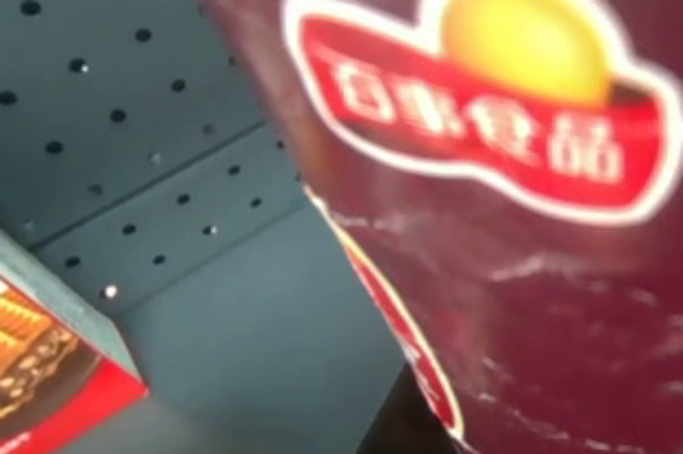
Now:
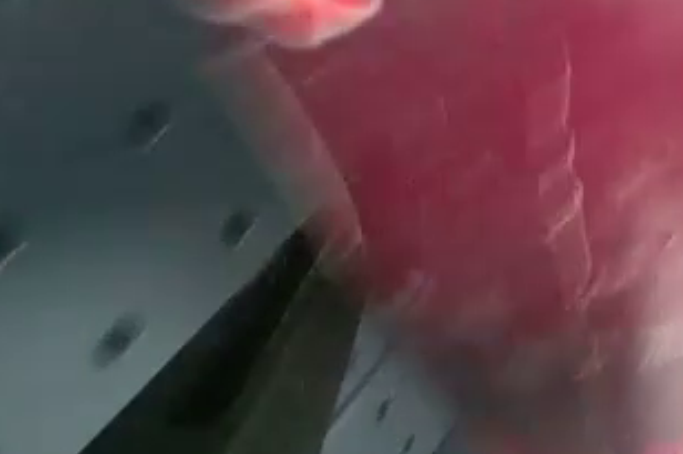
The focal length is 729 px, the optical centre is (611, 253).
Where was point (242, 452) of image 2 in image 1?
on the gripper
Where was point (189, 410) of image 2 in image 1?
on the gripper
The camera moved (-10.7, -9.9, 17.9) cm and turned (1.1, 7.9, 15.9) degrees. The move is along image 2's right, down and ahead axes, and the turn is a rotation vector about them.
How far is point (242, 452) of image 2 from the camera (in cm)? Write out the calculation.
In image 1: it moves with the camera, so can't triangulate
Depth ≈ 7.8 cm
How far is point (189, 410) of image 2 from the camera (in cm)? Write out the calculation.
In image 1: it moves with the camera, so can't triangulate
Depth ≈ 8.0 cm
